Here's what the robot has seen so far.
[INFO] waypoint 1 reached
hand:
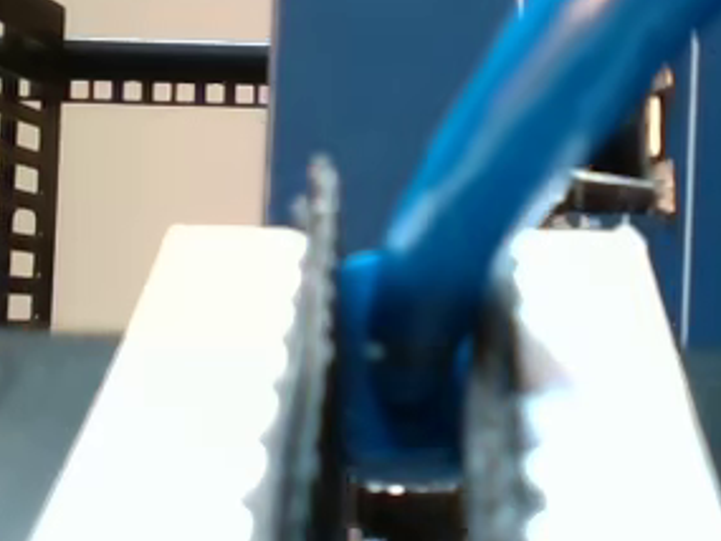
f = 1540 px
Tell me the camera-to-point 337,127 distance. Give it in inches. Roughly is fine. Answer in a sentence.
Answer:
From the viewpoint of this photo, point 337,127 is 6 inches away.
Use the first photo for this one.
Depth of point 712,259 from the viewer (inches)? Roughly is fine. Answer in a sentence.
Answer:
Point 712,259 has a depth from the camera of 5 inches.
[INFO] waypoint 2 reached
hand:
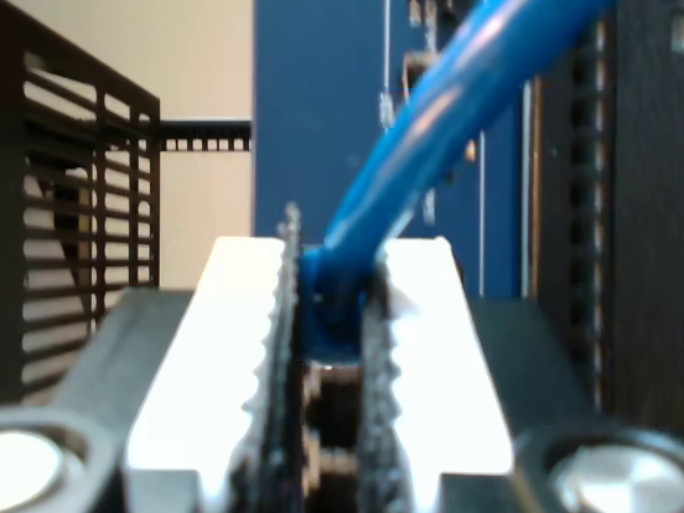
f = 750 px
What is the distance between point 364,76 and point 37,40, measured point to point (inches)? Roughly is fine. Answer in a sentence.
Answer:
Point 364,76 and point 37,40 sit about 12 inches from each other.
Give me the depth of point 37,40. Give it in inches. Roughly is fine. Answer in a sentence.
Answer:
The depth of point 37,40 is 15 inches.
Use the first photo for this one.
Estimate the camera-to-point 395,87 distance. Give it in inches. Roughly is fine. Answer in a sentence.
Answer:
Along the camera's viewing axis, point 395,87 is 6 inches out.
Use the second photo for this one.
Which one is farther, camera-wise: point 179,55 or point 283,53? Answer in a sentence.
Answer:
Comparing point 179,55 with point 283,53, the object at greater depth is point 179,55.
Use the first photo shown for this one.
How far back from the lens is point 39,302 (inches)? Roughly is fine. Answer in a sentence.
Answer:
The range from the camera to point 39,302 is 24 inches.
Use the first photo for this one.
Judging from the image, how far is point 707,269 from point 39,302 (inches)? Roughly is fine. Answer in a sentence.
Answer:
distance from point 707,269 to point 39,302 is roughly 19 inches
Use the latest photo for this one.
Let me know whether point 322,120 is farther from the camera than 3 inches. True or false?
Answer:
True
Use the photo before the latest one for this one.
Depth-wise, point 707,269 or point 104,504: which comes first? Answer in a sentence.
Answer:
Of point 707,269 and point 104,504, the shallower in depth is point 104,504.
